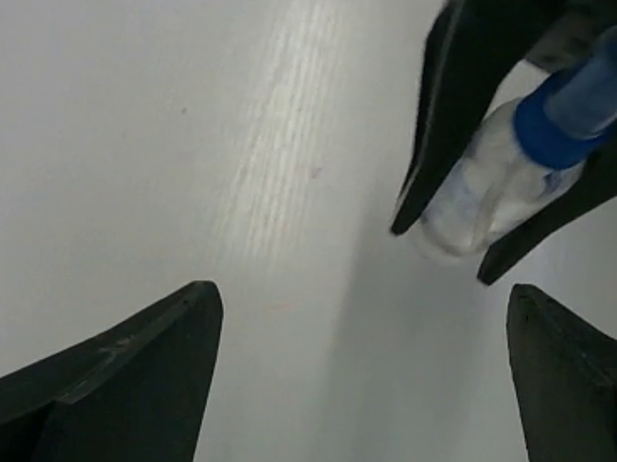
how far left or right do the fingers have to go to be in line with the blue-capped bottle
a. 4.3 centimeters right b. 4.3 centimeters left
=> a
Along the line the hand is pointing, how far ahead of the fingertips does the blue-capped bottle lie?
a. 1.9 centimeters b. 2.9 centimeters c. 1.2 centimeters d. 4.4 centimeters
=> d
